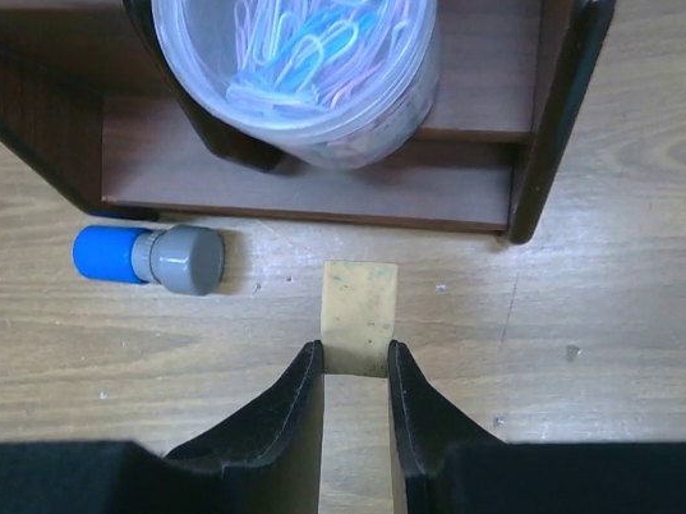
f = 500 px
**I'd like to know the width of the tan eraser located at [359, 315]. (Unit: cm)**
2.2 cm

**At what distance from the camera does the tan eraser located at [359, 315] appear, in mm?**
148 mm

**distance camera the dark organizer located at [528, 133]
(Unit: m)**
0.148 m

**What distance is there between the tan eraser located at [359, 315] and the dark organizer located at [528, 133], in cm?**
7.3 cm

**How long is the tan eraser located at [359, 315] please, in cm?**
3.3 cm

